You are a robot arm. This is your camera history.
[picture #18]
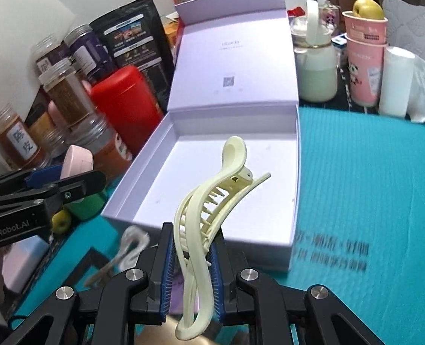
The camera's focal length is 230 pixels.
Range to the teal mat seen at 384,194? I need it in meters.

In this image, the depth of the teal mat seen at 384,194 is roughly 0.23m.

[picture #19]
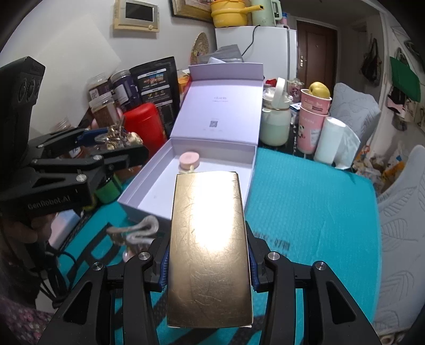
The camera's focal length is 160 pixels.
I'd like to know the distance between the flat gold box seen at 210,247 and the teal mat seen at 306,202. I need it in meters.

The distance separating the flat gold box seen at 210,247 and the teal mat seen at 306,202 is roughly 0.28m.

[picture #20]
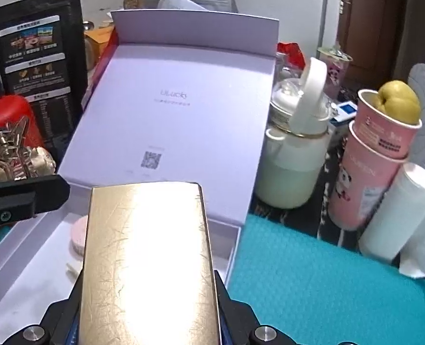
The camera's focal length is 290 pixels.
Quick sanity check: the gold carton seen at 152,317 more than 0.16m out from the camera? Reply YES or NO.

NO.

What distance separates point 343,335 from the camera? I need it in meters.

Point 343,335 has a depth from the camera of 0.25m.

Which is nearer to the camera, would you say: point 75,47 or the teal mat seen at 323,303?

Between the teal mat seen at 323,303 and point 75,47, the nearer to the camera turns out to be the teal mat seen at 323,303.

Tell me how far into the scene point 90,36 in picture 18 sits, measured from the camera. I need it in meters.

Point 90,36 in picture 18 is at a depth of 0.33m.

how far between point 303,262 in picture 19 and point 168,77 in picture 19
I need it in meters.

Straight-line distance, point 303,262 in picture 19 to point 168,77 in picture 19: 0.54m.

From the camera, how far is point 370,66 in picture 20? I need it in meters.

The distance from the camera to point 370,66 in picture 20 is 3.08m.

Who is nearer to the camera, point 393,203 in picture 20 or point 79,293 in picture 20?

Measured from the camera, the closer of point 393,203 in picture 20 and point 79,293 in picture 20 is point 79,293 in picture 20.

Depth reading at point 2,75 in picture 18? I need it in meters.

The camera sees point 2,75 in picture 18 at a depth of 0.25m.

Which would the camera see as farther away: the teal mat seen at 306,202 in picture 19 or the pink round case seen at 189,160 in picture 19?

From the camera's viewpoint, the farther of the teal mat seen at 306,202 in picture 19 and the pink round case seen at 189,160 in picture 19 is the pink round case.

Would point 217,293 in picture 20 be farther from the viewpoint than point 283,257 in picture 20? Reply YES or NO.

NO.

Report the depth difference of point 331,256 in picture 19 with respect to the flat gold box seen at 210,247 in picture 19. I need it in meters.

The extra depth of point 331,256 in picture 19 over the flat gold box seen at 210,247 in picture 19 is 0.11m.

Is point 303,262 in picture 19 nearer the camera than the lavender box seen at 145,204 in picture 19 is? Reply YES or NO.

YES.

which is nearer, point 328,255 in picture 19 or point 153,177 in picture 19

Weighing point 328,255 in picture 19 against point 153,177 in picture 19 for camera distance, the nearer is point 328,255 in picture 19.

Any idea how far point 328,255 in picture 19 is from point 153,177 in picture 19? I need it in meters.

Point 328,255 in picture 19 and point 153,177 in picture 19 sit about 0.39m from each other.

